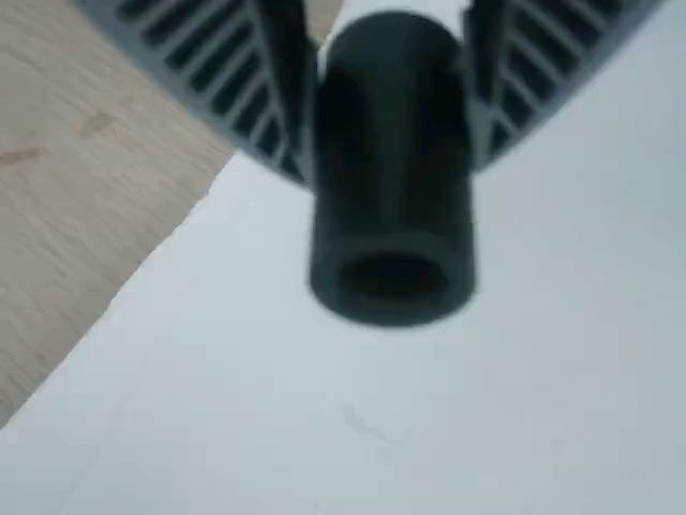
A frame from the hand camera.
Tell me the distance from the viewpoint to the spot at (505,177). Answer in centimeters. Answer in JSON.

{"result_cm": 23.7}

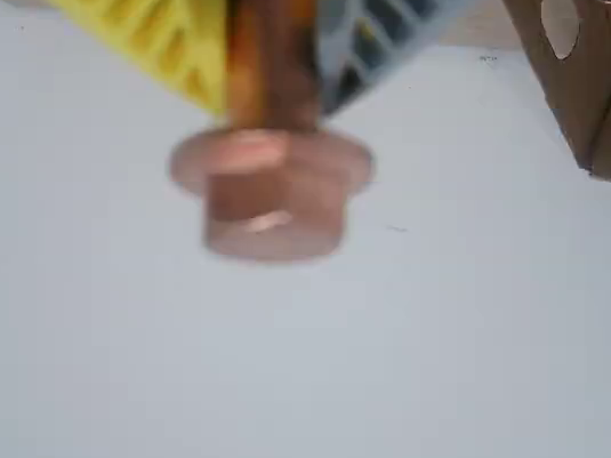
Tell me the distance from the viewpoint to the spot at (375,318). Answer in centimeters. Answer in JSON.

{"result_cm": 41.1}

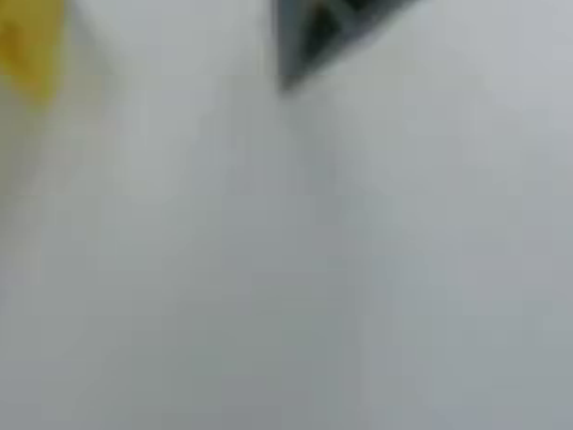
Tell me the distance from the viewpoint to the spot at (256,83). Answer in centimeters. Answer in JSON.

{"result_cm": 12.4}

